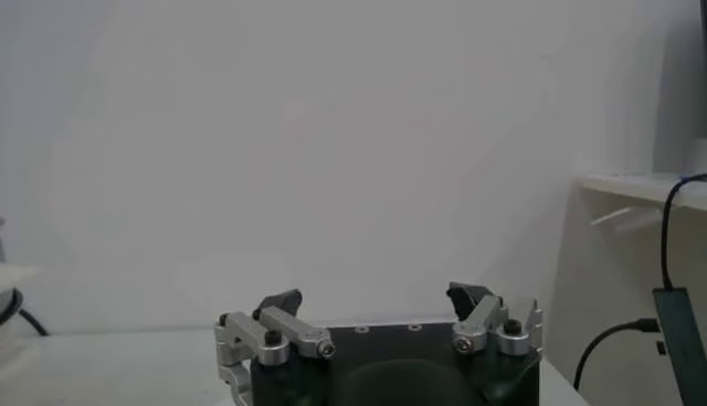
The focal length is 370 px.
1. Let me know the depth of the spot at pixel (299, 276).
56.1 cm
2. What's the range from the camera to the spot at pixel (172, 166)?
53.3 cm
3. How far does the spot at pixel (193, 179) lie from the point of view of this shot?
53.6 cm
